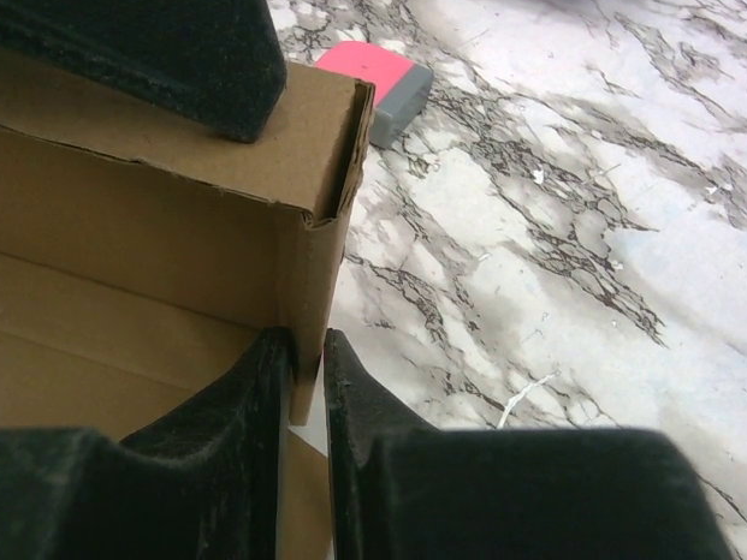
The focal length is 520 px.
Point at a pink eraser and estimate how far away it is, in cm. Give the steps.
Pixel: (357, 60)
Edge pixels: (333, 48), (413, 117)
Size in the image = sqrt((413 - 333)^2 + (117 - 48)^2) = 106 px
True size: about 5.3 cm
Depth = focal length * true size / size in the image = 520 * 5.3 / 106 = 26.0 cm
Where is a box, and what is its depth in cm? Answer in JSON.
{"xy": [67, 246], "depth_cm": 18.0}
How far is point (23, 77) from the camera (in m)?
0.086
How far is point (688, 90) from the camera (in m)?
0.287
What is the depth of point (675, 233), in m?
0.238
